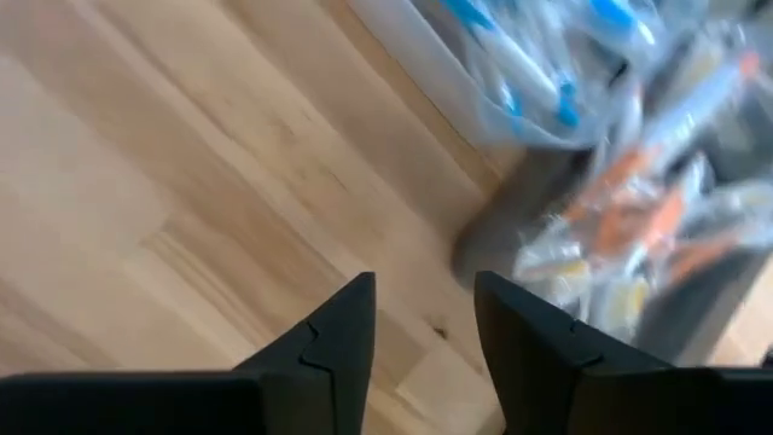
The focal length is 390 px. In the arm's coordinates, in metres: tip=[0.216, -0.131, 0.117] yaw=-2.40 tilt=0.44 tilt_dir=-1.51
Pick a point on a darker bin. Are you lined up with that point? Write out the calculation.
Darker bin: pixel (654, 230)
Spot straight below the gripper: (349, 242)
Error right in the picture: about 0.152 m
Error up in the picture: about 0.009 m
Picture right, in the arm's axes = (cos(yaw), sin(yaw)) = (cos(-2.40), sin(-2.40)) = (-0.737, -0.675)
Picture up, in the arm's axes = (-sin(yaw), cos(yaw)) = (0.675, -0.737)
Move = error right * picture right + error up * picture up = 0.152 * (-0.737, -0.675) + 0.009 * (0.675, -0.737) = (-0.106, -0.109) m
Target = tip + move = (0.216, -0.131) + (-0.106, -0.109) = (0.110, -0.240) m
Distance to move = sqrt((-0.106)^2 + (-0.109)^2) = 0.152 m
Lined up (within 0.02 m)? 0.152 >= 0.02, so no
